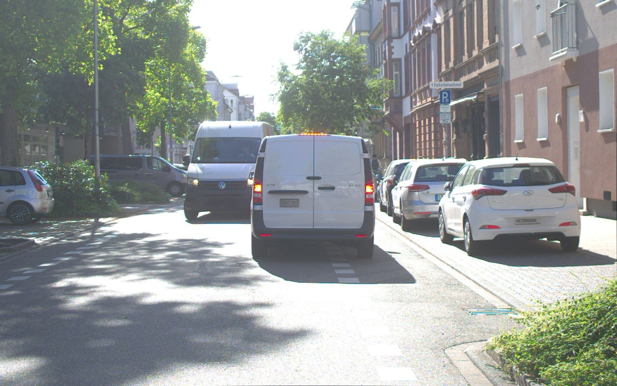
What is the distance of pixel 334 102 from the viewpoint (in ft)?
180

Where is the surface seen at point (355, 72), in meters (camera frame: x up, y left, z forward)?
(5.67, -2.43, 54.01)

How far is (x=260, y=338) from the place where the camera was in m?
9.52

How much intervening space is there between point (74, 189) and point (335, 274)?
17181 mm

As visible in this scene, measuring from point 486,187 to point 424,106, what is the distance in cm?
4109

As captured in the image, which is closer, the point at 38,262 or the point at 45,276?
the point at 45,276

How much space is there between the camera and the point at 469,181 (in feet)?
60.6

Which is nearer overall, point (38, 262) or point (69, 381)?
point (69, 381)

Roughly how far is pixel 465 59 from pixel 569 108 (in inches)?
689

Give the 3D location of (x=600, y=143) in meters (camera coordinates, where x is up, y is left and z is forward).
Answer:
(1.03, -6.73, 25.23)

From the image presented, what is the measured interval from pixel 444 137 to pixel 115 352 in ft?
143

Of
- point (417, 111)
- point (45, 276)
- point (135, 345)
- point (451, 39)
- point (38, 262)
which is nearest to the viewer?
point (135, 345)

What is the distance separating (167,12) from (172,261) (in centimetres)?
4059

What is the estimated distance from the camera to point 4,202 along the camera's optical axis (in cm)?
2699

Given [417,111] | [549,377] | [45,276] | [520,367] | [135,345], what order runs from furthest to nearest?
1. [417,111]
2. [45,276]
3. [135,345]
4. [520,367]
5. [549,377]

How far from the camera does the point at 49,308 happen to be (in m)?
11.7

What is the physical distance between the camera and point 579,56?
26.0m

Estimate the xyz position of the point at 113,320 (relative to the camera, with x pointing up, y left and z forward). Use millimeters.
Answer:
(-1254, 1851, 10561)

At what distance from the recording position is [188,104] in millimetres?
70588

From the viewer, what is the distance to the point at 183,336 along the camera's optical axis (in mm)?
9715

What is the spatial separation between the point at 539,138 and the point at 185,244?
48.2 ft

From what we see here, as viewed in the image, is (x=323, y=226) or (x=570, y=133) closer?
(x=323, y=226)

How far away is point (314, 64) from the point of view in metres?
56.5
